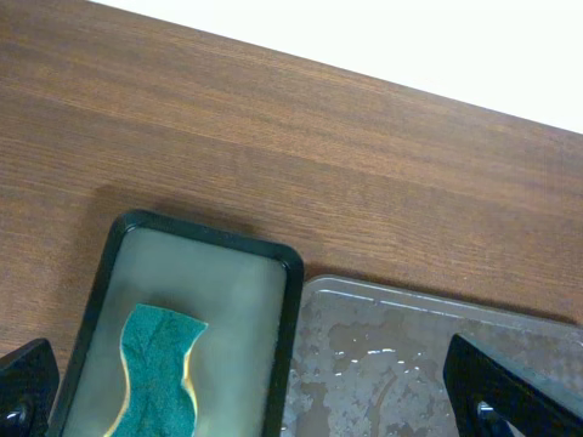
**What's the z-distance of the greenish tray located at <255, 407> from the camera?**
368 mm

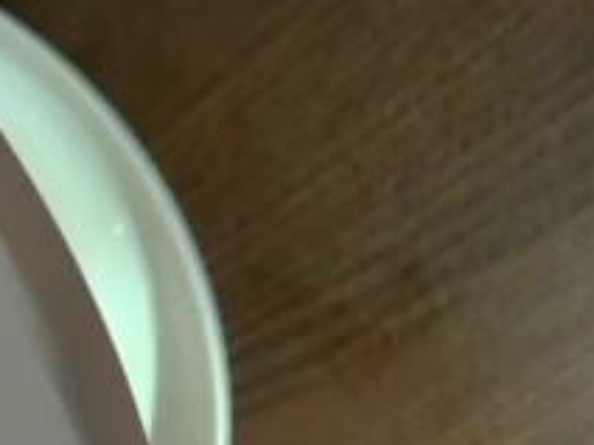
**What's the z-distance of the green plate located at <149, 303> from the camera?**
191 mm

